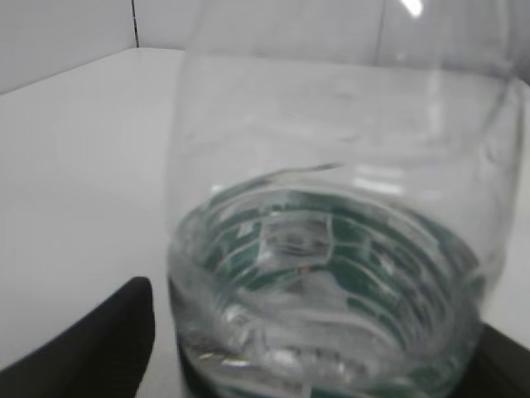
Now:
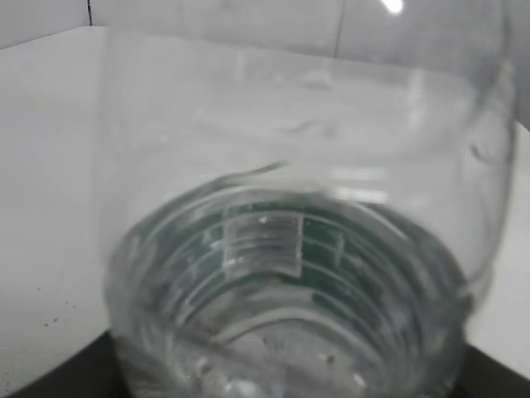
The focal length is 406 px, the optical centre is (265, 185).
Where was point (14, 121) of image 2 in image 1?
[71, 140]
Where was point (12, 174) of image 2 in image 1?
[71, 190]
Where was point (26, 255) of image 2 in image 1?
[87, 266]
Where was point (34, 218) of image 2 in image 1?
[92, 231]
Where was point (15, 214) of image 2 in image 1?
[75, 227]
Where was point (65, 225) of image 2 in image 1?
[120, 237]
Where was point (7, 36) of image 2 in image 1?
[62, 62]
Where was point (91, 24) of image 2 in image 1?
[138, 46]
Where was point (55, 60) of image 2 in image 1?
[107, 81]
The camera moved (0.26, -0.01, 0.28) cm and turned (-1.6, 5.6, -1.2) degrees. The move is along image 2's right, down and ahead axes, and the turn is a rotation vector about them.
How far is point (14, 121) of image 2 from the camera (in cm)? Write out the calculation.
In image 1: (71, 140)
Lens distortion: small
Without the rotation = (71, 140) rotated by (1.6, -5.6, 1.2) degrees = (20, 121)
Disparity in x = 20 - 14 = 6 px, too small to triangulate
Estimated depth ≈ 30.8 cm
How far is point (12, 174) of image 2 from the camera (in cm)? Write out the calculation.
In image 1: (71, 190)
Lens distortion: small
Without the rotation = (71, 190) rotated by (1.6, -5.6, 1.2) degrees = (20, 174)
Disparity in x = 20 - 12 = 8 px, too small to triangulate
Estimated depth ≈ 24.4 cm
